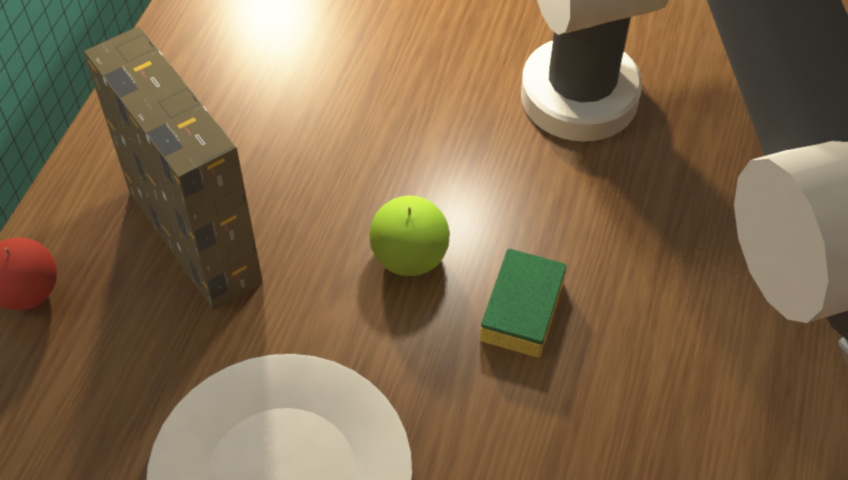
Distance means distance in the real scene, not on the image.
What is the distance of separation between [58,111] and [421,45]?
64.2 centimetres

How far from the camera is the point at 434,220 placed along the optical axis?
109.8 centimetres

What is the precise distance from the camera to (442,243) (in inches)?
43.36

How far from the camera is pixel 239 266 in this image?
108.9cm

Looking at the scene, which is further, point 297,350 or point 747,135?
point 747,135

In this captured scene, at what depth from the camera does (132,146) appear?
105.2 centimetres

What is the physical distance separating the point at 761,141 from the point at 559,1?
17.31 inches

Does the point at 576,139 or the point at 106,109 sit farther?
the point at 576,139

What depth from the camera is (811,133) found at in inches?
26.08

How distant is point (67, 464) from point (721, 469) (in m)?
0.571

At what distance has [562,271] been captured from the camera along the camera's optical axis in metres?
1.106

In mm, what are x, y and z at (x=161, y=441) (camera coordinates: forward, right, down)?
(1019, -228, 175)

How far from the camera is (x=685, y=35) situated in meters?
1.330

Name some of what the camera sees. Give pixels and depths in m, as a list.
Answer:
- sponge (523,302): 1.086 m

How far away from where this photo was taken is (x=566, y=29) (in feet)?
3.631

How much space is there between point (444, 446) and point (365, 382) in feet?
0.298

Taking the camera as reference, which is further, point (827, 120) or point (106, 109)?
point (106, 109)

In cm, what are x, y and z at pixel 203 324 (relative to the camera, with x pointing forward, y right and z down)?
(110.6, -20.8, 8.0)
